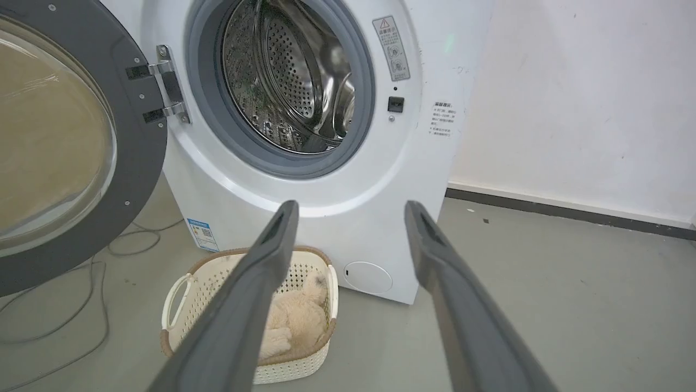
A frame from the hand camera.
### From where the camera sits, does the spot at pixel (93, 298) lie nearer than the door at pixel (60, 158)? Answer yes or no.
No.

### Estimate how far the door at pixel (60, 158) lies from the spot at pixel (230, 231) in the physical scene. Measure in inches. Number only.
14.3

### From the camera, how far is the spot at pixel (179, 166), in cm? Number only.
58.3

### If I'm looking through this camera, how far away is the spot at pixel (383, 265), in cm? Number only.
57.3

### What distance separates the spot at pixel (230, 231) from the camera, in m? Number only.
0.663

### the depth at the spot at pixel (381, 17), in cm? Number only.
33.8

